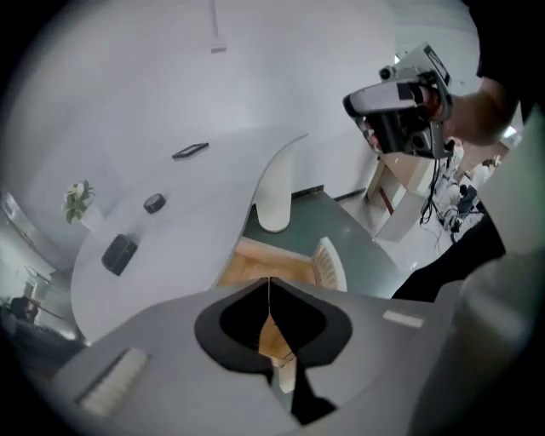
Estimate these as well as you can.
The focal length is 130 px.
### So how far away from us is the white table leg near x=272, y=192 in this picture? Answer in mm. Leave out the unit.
857

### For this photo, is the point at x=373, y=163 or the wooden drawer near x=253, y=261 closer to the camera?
wooden drawer near x=253, y=261

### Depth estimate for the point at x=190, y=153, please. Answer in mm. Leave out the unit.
454

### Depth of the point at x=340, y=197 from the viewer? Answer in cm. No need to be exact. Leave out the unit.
171

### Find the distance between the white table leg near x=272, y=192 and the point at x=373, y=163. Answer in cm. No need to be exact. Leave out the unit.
178

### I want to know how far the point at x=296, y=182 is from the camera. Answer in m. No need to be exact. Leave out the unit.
1.29

